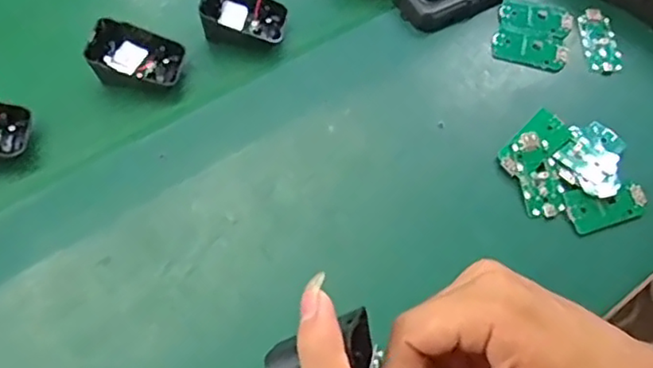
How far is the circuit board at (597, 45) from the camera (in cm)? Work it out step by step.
Edges: (587, 8), (610, 74)
True size ≈ 6.2 cm
Size in the image = sqrt((610 - 587)^2 + (74 - 8)^2) = 70 px
Focal length ≈ 610 px
Distance from the camera = focal length * true size / size in the image = 610 * 6.2 / 70 = 54.0 cm
